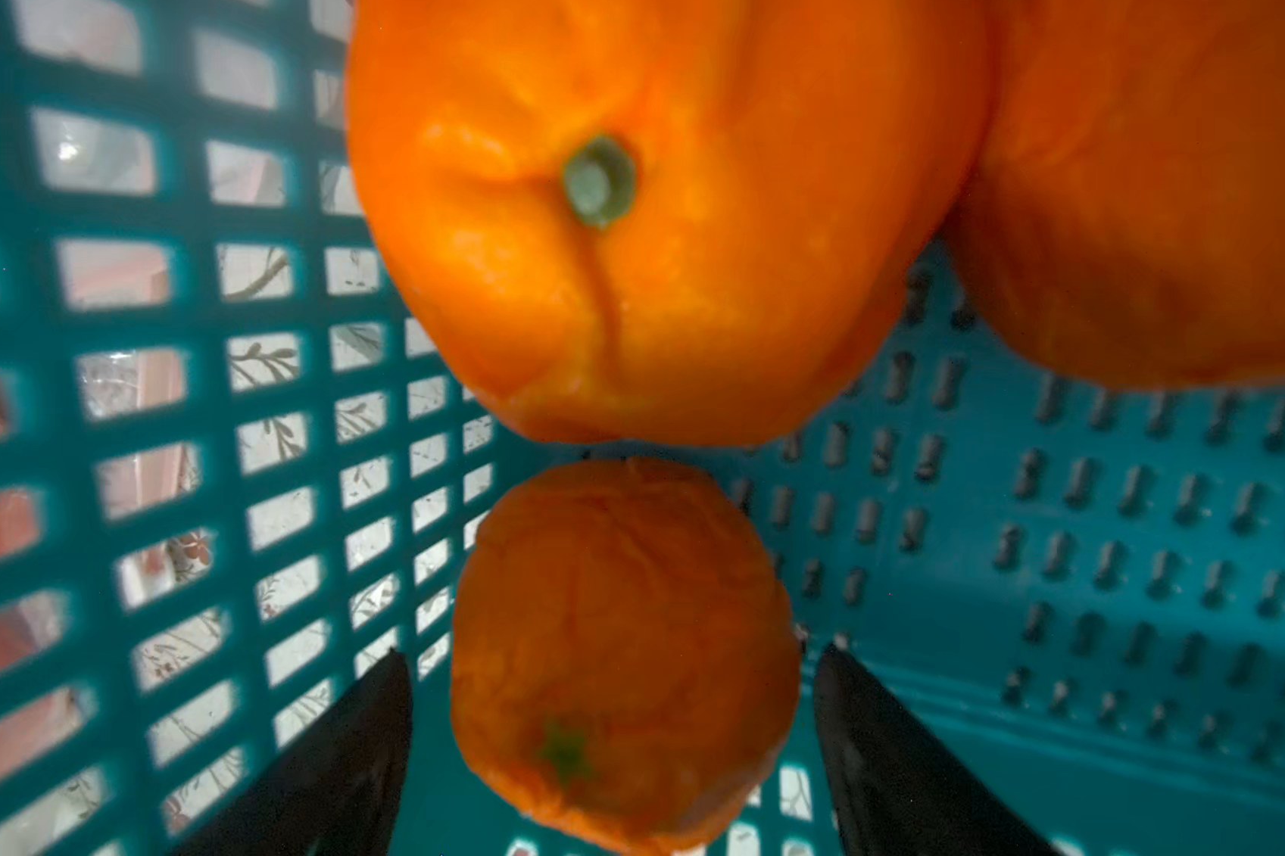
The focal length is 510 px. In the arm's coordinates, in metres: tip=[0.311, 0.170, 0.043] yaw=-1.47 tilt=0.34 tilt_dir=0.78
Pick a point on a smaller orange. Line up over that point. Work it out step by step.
Smaller orange: at (626, 655)
Going straight down, the gripper lands at: (625, 684)
Offset right in the image ≈ 0.004 m
Offset up in the image ≈ 0.016 m
Image right, in the arm's axes = (cos(yaw), sin(yaw)) = (cos(-1.47), sin(-1.47)) = (0.101, -0.995)
Image up, in the arm's axes = (-sin(yaw), cos(yaw)) = (0.995, 0.101)
Move = offset right * image right + offset up * image up = 0.004 * (0.101, -0.995) + 0.016 * (0.995, 0.101) = (0.016, -0.002) m
Target = tip + move = (0.311, 0.170) + (0.016, -0.002) = (0.327, 0.168) m
Length of the move = sqrt(0.016^2 + (-0.002)^2) = 0.016 m
Already lined up (within 0.02 m)? 0.016 < 0.02, so yes
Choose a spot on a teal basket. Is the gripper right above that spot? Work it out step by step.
Teal basket: at (228, 475)
Going straight down, the gripper lands at: (625, 684)
Offset right in the image ≈ -0.050 m
Offset up in the image ≈ 0.044 m
Image right, in the arm's axes = (cos(yaw), sin(yaw)) = (cos(-1.47), sin(-1.47)) = (0.101, -0.995)
Image up, in the arm's axes = (-sin(yaw), cos(yaw)) = (0.995, 0.101)
Move = offset right * image right + offset up * image up = -0.050 * (0.101, -0.995) + 0.044 * (0.995, 0.101) = (0.039, 0.054) m
Target = tip + move = (0.311, 0.170) + (0.039, 0.054) = (0.350, 0.224) m
Length of the move = sqrt(0.039^2 + 0.054^2) = 0.067 m
Lined up (within 0.02 m)? 0.067 >= 0.02, so no
